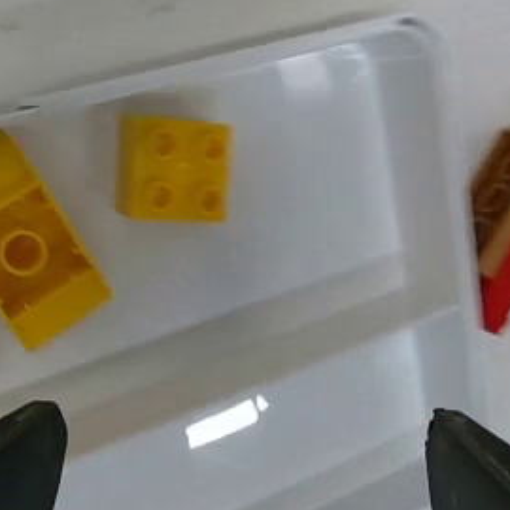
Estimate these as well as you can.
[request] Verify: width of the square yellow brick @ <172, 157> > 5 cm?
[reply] No
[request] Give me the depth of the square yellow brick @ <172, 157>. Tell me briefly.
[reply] 22.8 cm from the camera.
